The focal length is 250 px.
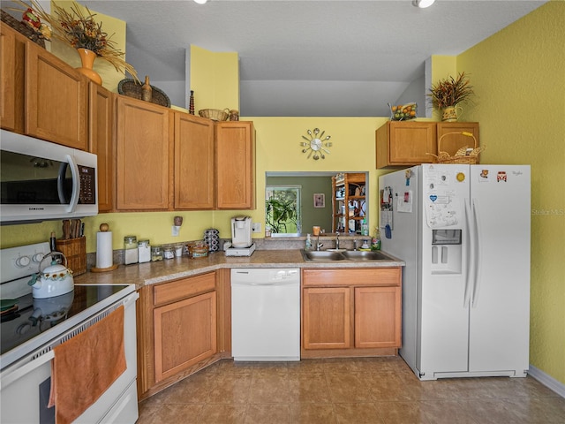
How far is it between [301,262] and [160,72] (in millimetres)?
2835

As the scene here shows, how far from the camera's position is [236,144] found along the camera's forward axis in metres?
2.47

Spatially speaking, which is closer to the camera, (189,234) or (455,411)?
(455,411)

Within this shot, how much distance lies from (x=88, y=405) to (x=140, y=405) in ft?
2.44

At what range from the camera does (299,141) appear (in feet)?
9.62

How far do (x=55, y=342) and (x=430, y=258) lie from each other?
2.33 meters

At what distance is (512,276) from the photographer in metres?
2.01

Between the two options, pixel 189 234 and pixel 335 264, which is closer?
pixel 335 264

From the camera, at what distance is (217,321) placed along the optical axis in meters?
2.22

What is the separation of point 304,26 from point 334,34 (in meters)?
0.31

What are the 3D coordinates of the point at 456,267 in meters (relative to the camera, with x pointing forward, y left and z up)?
(2.05, -1.40, -0.44)

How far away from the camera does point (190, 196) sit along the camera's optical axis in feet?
7.55

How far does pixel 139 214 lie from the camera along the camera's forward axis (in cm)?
232

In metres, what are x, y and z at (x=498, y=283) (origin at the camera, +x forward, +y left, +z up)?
(2.02, -1.71, -0.56)

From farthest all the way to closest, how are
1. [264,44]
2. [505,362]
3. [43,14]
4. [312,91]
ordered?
[312,91] > [264,44] > [505,362] > [43,14]

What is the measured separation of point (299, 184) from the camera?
5.79 m

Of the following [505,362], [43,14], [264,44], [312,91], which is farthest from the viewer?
[312,91]

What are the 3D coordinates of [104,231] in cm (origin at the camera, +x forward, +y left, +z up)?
(198, 139, -15)

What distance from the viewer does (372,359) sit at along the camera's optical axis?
2316 millimetres

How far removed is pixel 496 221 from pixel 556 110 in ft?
3.00

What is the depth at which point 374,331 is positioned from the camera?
2273 millimetres

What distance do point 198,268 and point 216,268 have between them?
166 mm

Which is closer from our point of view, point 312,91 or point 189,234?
point 189,234
